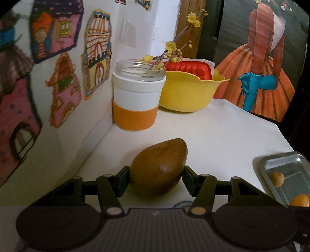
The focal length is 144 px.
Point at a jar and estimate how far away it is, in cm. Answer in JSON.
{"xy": [138, 96], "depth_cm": 20.0}
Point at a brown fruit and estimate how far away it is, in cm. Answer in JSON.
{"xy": [159, 166], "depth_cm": 12.1}
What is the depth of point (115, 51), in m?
0.186
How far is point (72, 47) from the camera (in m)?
0.089
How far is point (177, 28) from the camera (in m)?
0.345
